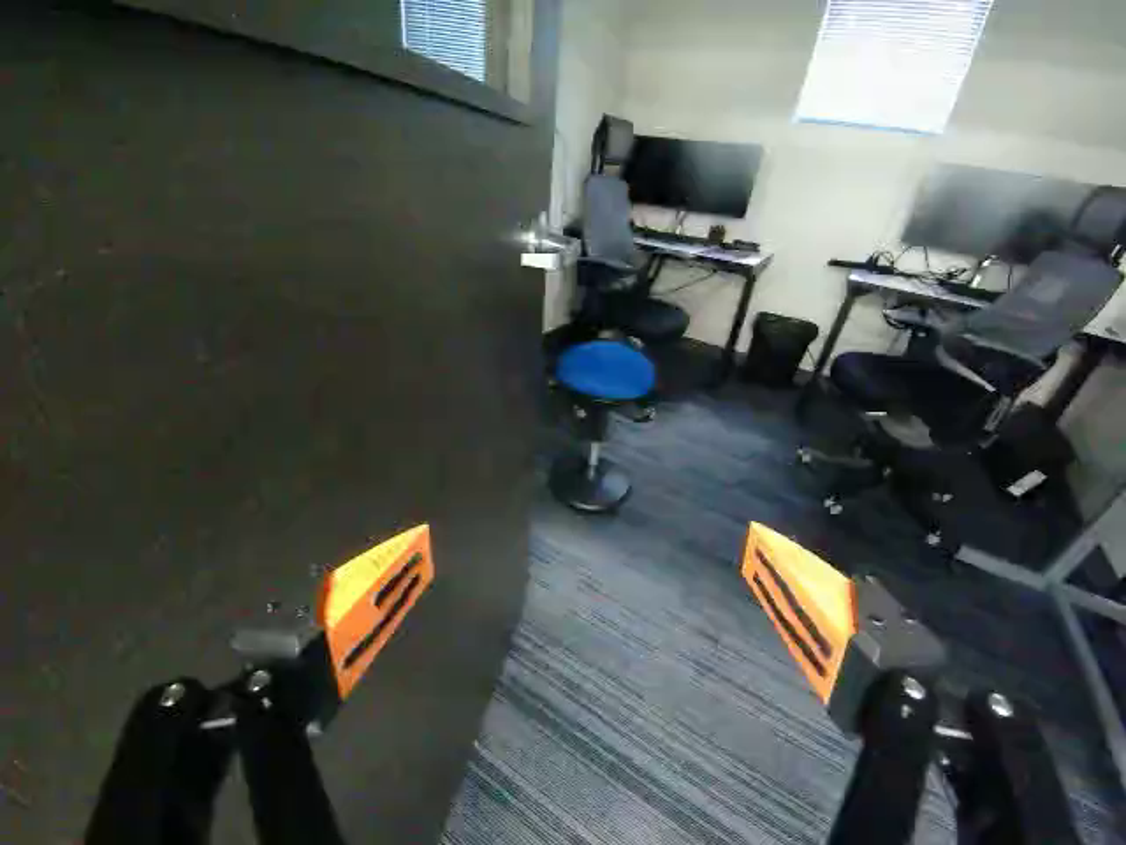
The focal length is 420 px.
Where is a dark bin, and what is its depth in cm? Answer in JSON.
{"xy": [776, 347], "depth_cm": 259.8}
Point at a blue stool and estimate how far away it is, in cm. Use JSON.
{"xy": [606, 374], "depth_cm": 131.6}
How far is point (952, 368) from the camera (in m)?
1.680
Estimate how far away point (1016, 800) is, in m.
0.078
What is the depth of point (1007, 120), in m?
1.842
